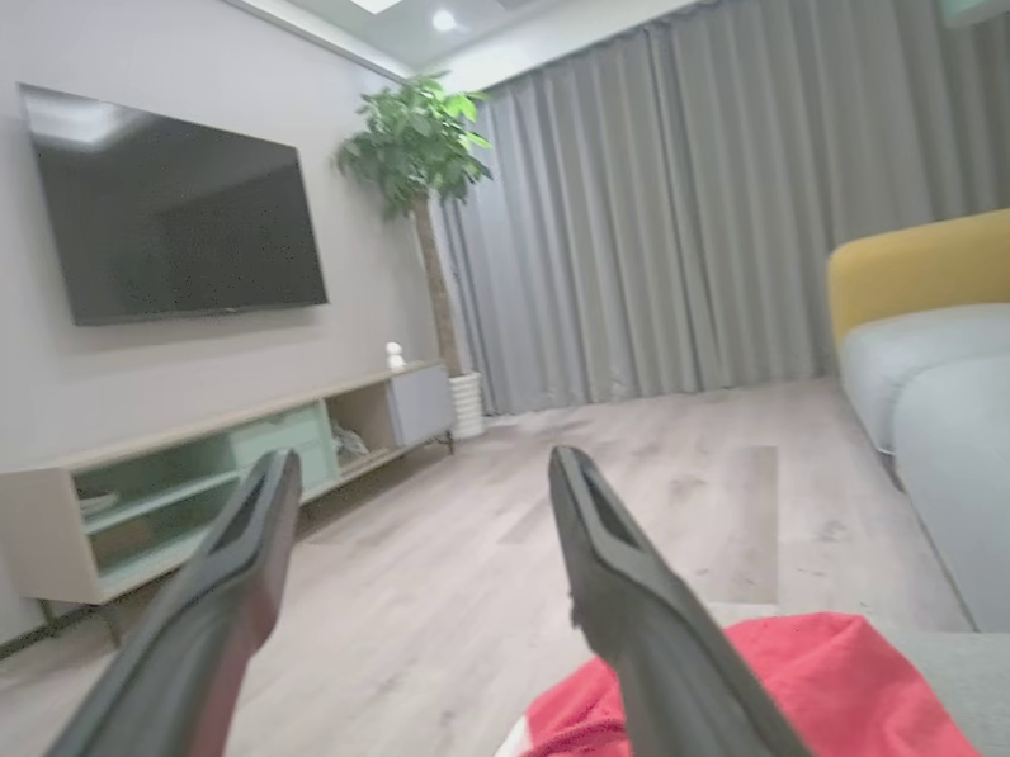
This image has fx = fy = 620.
### Would swinging the camera right bring the television closer to the middle of the image?
no

### If the image were rotated a full 360 degrees, which side would the television be on, right or left?
left

